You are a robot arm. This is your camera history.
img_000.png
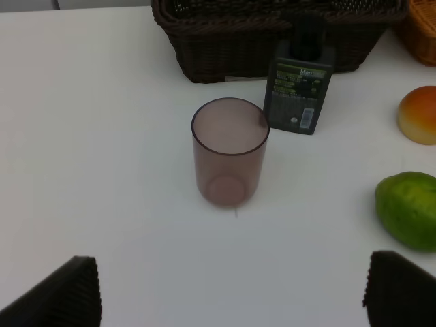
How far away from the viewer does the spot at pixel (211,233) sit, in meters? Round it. 0.40
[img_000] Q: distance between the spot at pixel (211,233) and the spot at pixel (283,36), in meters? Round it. 0.24
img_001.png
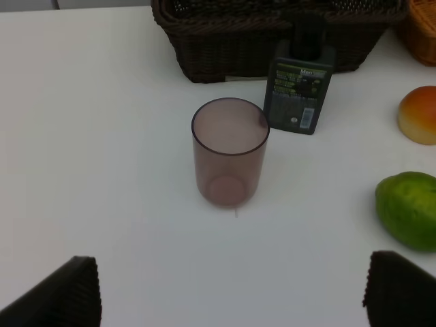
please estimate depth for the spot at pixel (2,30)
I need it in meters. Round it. 0.58
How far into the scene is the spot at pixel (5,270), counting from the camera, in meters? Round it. 0.37
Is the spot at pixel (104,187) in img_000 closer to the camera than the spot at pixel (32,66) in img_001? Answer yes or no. yes
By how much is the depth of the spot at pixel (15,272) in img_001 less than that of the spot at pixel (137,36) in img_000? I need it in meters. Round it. 0.21
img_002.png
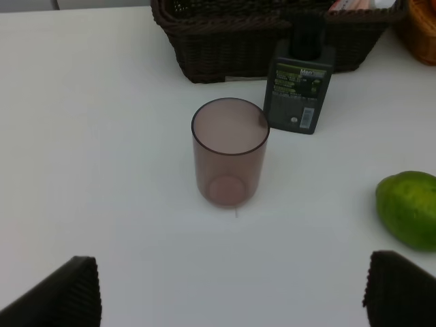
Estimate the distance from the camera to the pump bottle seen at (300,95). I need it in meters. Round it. 0.44
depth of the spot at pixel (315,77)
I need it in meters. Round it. 0.41
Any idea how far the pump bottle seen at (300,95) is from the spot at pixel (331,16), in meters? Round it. 0.09
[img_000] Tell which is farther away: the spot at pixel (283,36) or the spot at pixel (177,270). spot at pixel (283,36)
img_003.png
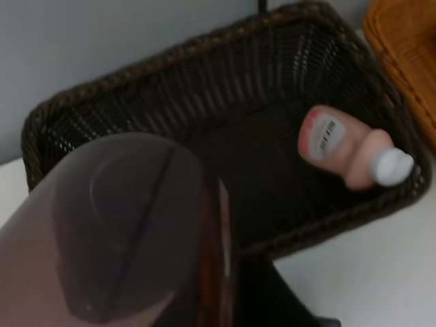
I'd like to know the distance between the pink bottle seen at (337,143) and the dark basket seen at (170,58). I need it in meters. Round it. 0.16
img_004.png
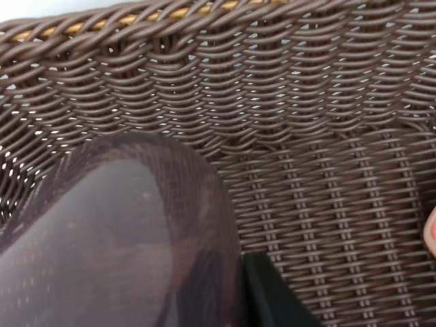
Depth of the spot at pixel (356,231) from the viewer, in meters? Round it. 0.23
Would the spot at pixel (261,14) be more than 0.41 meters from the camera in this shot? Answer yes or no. no
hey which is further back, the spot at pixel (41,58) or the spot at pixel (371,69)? spot at pixel (371,69)
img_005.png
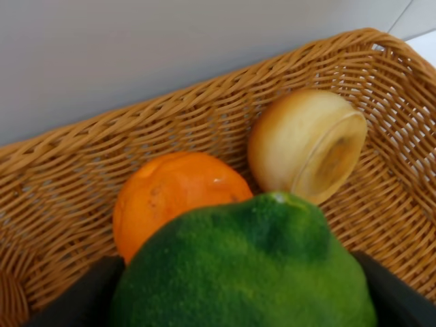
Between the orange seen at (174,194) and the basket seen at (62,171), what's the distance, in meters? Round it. 0.06
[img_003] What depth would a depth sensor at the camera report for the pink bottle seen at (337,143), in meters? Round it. 0.35
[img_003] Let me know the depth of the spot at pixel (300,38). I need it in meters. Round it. 0.39
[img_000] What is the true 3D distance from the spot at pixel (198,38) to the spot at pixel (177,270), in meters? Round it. 0.25
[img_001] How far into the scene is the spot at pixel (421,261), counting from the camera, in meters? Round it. 0.39
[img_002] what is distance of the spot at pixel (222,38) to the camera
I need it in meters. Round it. 0.46
